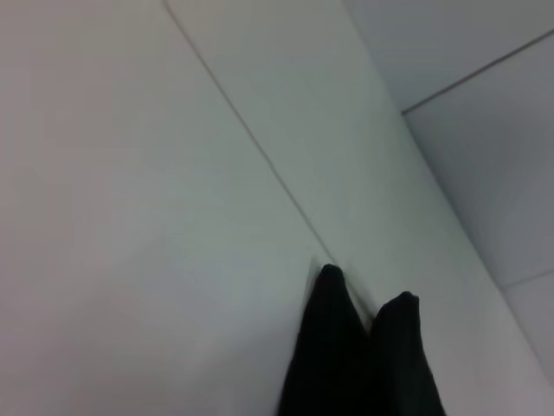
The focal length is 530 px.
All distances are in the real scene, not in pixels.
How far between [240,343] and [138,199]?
7.3 cm

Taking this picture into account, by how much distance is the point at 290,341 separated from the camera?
257 millimetres

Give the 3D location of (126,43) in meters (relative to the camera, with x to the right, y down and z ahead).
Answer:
(-0.066, -0.077, 0.244)

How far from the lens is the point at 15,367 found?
0.439 feet

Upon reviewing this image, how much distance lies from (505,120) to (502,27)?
0.147 m

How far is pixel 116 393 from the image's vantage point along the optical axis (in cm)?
15.7

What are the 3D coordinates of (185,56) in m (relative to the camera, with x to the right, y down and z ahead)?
(-0.047, -0.085, 0.290)

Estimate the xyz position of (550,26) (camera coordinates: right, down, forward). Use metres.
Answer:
(0.418, -0.277, 0.794)

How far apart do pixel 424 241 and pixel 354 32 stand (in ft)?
1.247

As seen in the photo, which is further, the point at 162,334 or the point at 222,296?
the point at 222,296

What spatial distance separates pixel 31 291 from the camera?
14.7cm

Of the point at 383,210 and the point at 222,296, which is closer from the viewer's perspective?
the point at 222,296

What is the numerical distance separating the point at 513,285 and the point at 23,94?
987mm

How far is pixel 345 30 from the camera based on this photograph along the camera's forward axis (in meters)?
0.764

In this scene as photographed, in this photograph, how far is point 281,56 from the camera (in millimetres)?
443

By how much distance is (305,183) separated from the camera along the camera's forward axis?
14.35 inches

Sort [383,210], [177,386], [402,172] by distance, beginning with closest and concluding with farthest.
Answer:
[177,386] → [383,210] → [402,172]

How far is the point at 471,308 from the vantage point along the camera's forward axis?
27.21 inches

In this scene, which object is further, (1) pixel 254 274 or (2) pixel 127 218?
(1) pixel 254 274

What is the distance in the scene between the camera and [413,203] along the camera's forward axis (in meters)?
0.654

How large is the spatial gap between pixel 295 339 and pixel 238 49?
204 mm

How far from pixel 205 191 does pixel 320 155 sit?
188 mm

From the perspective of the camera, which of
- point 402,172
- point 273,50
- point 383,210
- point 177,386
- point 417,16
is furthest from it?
point 417,16
